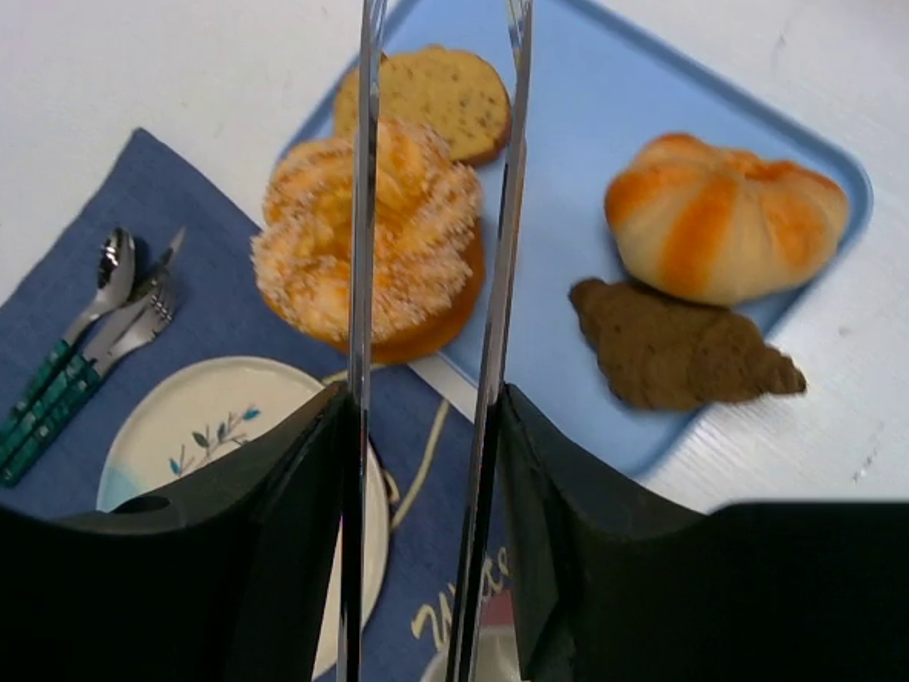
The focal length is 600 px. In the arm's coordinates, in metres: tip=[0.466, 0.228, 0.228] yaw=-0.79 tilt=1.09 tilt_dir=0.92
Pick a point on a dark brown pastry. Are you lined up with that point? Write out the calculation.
Dark brown pastry: pixel (670, 354)
Going straight down, the gripper lands at: (533, 420)
Offset right in the image ≈ 0.071 m
Offset up in the image ≈ 0.028 m
Image right, in the arm's axes = (cos(yaw), sin(yaw)) = (cos(-0.79), sin(-0.79)) = (0.704, -0.710)
Image up, in the arm's axes = (-sin(yaw), cos(yaw)) = (0.710, 0.704)
Move = offset right · image right + offset up · image up = 0.071 · (0.704, -0.710) + 0.028 · (0.710, 0.704) = (0.070, -0.031) m
Target = tip + move = (0.466, 0.228) + (0.070, -0.031) = (0.536, 0.197) m
Distance to move = √(0.070² + (-0.031)²) = 0.077 m
Lined up (within 0.02 m)? 0.077 ≥ 0.02, so no
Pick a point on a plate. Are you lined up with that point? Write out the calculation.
Plate: pixel (215, 404)
Going straight down, the gripper lands at: (533, 420)
Offset right in the image ≈ -0.207 m
Offset up in the image ≈ 0.010 m
Image right, in the arm's axes = (cos(yaw), sin(yaw)) = (cos(-0.79), sin(-0.79)) = (0.704, -0.710)
Image up, in the arm's axes = (-sin(yaw), cos(yaw)) = (0.710, 0.704)
Move = offset right · image right + offset up · image up = -0.207 · (0.704, -0.710) + 0.010 · (0.710, 0.704) = (-0.139, 0.154) m
Target = tip + move = (0.466, 0.228) + (-0.139, 0.154) = (0.327, 0.382) m
Distance to move = √((-0.139)² + 0.154²) = 0.207 m
Lined up (within 0.02 m)? 0.207 ≥ 0.02, so no
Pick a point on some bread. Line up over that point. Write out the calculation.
Bread: pixel (714, 226)
Going straight down, the gripper lands at: (533, 420)
Offset right in the image ≈ 0.092 m
Offset up in the image ≈ 0.081 m
Image right, in the arm's axes = (cos(yaw), sin(yaw)) = (cos(-0.79), sin(-0.79)) = (0.704, -0.710)
Image up, in the arm's axes = (-sin(yaw), cos(yaw)) = (0.710, 0.704)
Move = offset right · image right + offset up · image up = 0.092 · (0.704, -0.710) + 0.081 · (0.710, 0.704) = (0.122, -0.008) m
Target = tip + move = (0.466, 0.228) + (0.122, -0.008) = (0.588, 0.220) m
Distance to move = √(0.122² + (-0.008)²) = 0.122 m
Lined up to begin with (within 0.02 m)? 0.122 ≥ 0.02, so no
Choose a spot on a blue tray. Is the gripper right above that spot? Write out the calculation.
Blue tray: pixel (611, 88)
Going straight down, the gripper lands at: (533, 420)
Offset right in the image ≈ 0.052 m
Offset up in the image ≈ 0.196 m
Image right, in the arm's axes = (cos(yaw), sin(yaw)) = (cos(-0.79), sin(-0.79)) = (0.704, -0.710)
Image up, in the arm's axes = (-sin(yaw), cos(yaw)) = (0.710, 0.704)
Move = offset right · image right + offset up · image up = 0.052 · (0.704, -0.710) + 0.196 · (0.710, 0.704) = (0.176, 0.101) m
Target = tip + move = (0.466, 0.228) + (0.176, 0.101) = (0.642, 0.329) m
Distance to move = √(0.176² + 0.101²) = 0.203 m
Lined up (within 0.02 m)? 0.203 ≥ 0.02, so no
